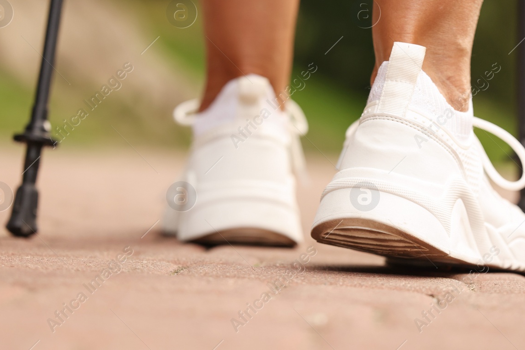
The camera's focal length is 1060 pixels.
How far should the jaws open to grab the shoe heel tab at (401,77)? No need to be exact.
2 centimetres

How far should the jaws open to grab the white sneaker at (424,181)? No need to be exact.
11 centimetres

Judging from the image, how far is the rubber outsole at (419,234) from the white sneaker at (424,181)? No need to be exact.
3 centimetres

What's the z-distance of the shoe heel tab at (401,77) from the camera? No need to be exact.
63 centimetres

